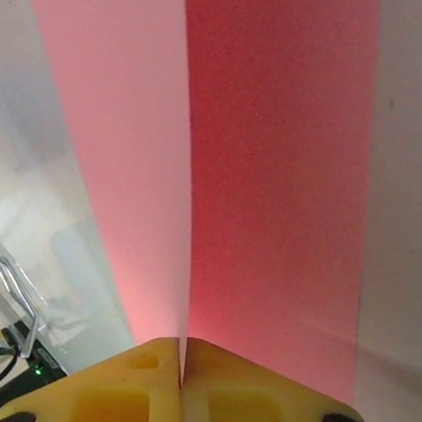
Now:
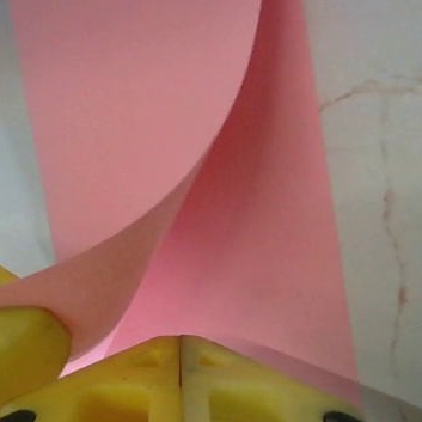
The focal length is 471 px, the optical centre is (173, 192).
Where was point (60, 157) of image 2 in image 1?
[141, 299]
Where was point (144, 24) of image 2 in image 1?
[211, 279]
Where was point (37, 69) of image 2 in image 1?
[110, 230]
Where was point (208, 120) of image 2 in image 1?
hidden
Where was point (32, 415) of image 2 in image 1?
on the gripper
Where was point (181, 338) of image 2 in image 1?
on the gripper
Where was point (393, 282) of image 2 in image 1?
out of view
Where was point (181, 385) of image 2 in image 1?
on the gripper
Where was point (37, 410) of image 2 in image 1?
on the gripper
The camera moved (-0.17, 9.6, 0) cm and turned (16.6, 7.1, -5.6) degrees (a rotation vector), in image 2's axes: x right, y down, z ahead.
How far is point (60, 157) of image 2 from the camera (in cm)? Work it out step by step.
Match in image 1: (141, 299)
Lens distortion: small
Without the rotation = (141, 299) rotated by (-16.6, -7.1, 5.6) degrees = (55, 454)
Disparity in y = 454 - 157 = 297 px
Pixels from centre = 454 - 192 = 262 px
Depth = (focal length * move down - pixels from centre * move ahead) / disparity = (471 * 9.6 - 262 * 0) / 297 = (4521.6 - 0) / 297 = 4521.6 / 297 = 15.2 cm
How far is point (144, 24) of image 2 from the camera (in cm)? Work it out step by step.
Match in image 1: (211, 279)
Lens distortion: small
Without the rotation = (211, 279) rotated by (-16.6, -7.1, 5.6) degrees = (136, 433)
Disparity in y = 433 - 24 = 409 px
Pixels from centre = 433 - 192 = 241 px
Depth = (focal length * move down - pixels from centre * move ahead) / disparity = (471 * 9.6 - 241 * 0) / 409 = (4521.6 - 0) / 409 = 4521.6 / 409 = 11.1 cm
